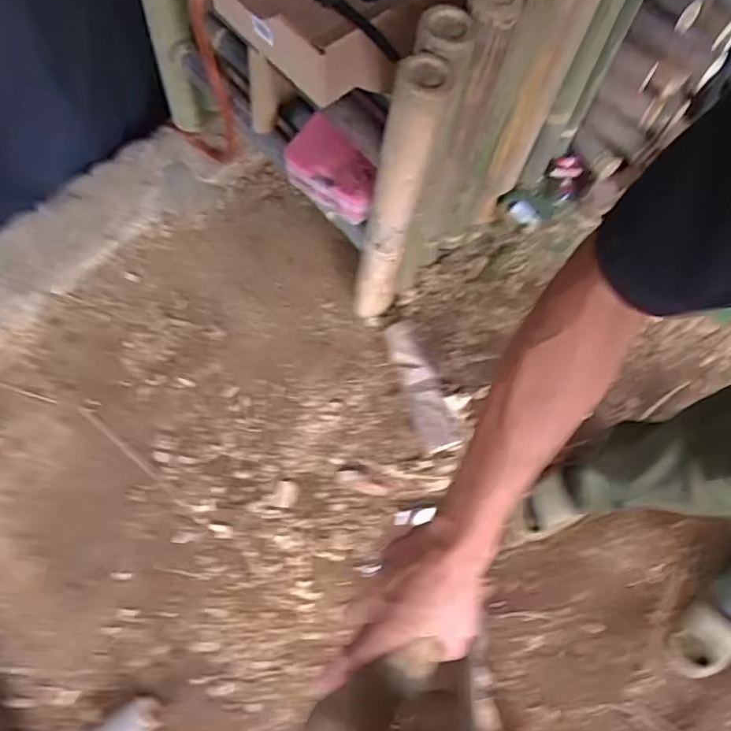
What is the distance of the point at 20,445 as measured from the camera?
133.9 centimetres

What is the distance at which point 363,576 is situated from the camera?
1.208 m

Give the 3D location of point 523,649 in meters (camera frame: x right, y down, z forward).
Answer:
(0.291, 0.522, 1.121)

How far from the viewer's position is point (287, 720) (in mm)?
1139

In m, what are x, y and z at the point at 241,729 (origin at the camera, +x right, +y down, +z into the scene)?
(-0.221, 0.660, 1.147)

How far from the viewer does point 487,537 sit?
45.9cm

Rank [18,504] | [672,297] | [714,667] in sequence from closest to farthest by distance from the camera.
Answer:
[672,297] < [714,667] < [18,504]

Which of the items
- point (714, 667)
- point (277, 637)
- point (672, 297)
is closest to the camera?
point (672, 297)

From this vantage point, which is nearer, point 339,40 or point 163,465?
point 339,40

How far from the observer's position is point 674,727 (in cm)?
105.5

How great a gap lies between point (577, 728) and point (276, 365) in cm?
88.9

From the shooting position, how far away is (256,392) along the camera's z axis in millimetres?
1332

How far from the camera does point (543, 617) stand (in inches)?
44.91

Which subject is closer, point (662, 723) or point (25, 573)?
point (662, 723)

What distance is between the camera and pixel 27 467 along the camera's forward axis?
1328 mm

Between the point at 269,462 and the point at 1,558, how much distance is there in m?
0.547

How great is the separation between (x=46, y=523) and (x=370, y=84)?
1037 mm

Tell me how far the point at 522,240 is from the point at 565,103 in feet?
0.925

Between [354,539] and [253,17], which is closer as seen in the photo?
[253,17]

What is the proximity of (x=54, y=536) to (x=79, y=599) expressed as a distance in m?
0.135

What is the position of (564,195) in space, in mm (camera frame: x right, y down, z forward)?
(444, -376, 1377)

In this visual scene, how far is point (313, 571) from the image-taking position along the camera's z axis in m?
1.226

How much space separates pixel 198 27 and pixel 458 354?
78.2 centimetres
